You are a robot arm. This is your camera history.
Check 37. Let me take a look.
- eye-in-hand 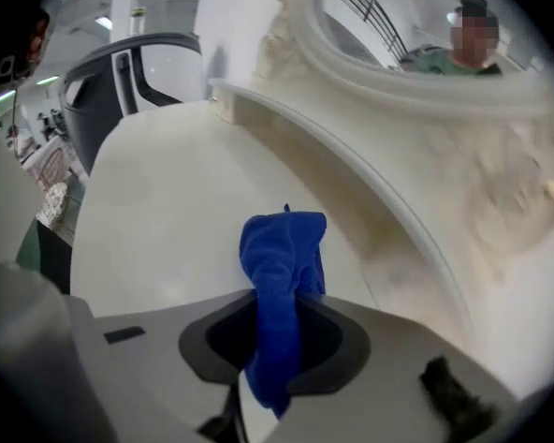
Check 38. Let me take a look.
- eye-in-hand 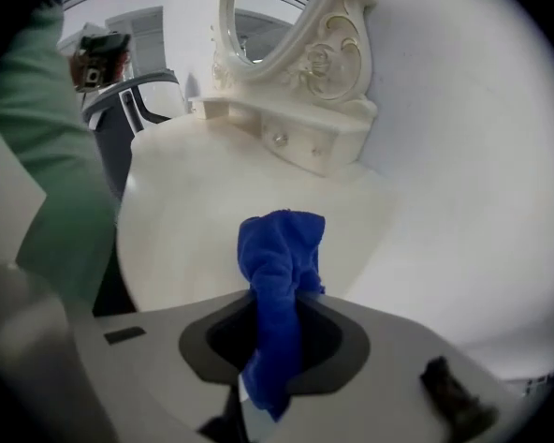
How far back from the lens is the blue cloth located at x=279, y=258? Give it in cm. 9.8 centimeters.
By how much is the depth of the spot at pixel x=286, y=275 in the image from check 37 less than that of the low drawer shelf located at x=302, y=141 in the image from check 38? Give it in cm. 10.1 centimeters.
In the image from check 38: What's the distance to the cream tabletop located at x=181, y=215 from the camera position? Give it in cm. 17.2 centimeters.
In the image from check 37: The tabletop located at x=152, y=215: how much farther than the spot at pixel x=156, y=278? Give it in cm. 2.9 centimeters.
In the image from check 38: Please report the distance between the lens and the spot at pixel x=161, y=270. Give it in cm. 12.6 centimeters.
